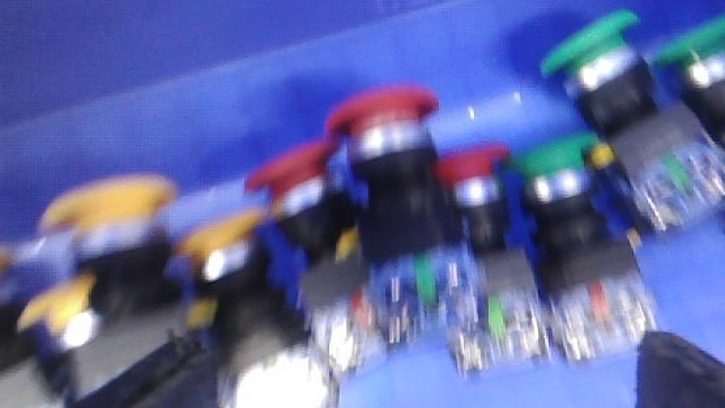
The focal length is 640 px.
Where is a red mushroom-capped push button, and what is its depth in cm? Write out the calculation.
Location: (389, 103)
Opposite edges: (326, 122), (435, 94)
Size in the image = √((435 - 326)² + (122 - 94)²) = 113 px
True size ≈ 3.5 cm
Depth = focal length × true size / size in the image = 640 × 3.5 / 113 = 19.8 cm
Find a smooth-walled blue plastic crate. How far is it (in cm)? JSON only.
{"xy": [180, 63], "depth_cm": 22.4}
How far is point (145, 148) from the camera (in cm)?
23.5
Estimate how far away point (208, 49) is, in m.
0.22
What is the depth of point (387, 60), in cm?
24.5
